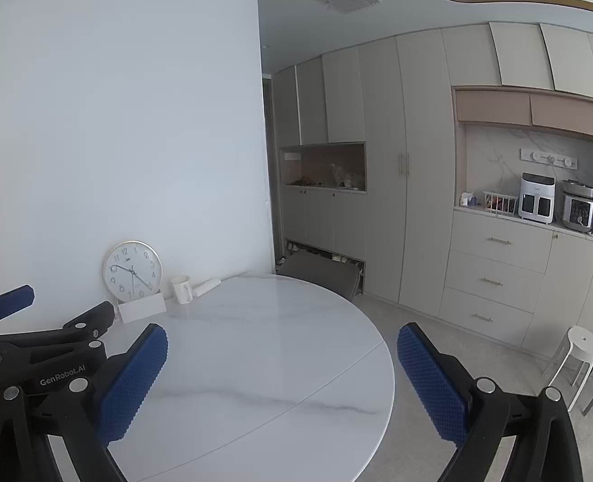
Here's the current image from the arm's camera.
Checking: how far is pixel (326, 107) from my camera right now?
248 cm

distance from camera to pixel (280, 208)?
339 cm

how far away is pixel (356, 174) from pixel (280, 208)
110 cm

